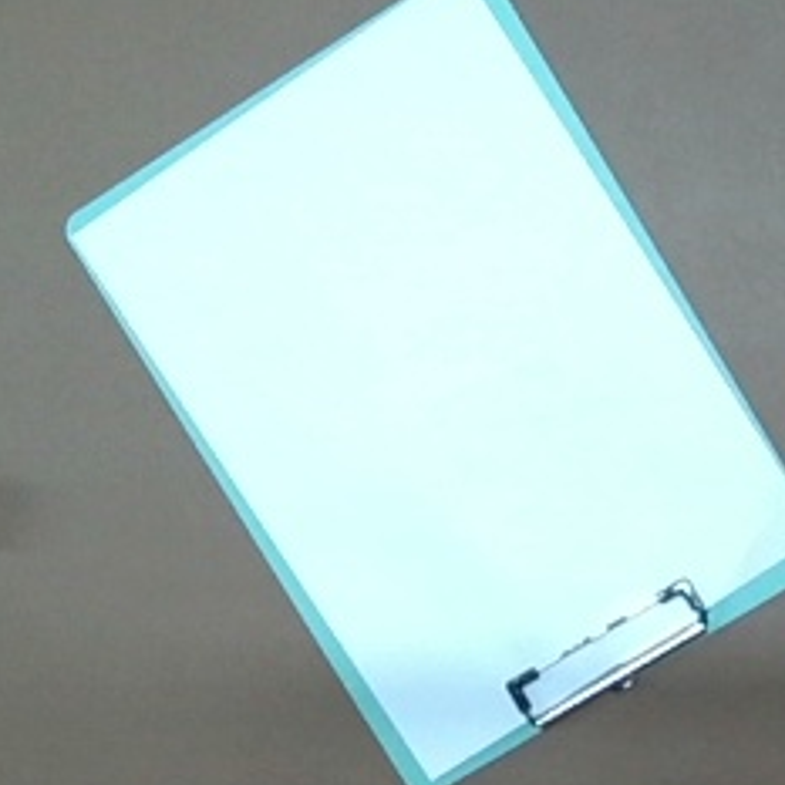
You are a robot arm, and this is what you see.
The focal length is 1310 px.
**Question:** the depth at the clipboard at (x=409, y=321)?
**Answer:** 58.2 centimeters

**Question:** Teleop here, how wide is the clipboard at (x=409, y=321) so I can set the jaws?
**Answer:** 22.1 centimeters

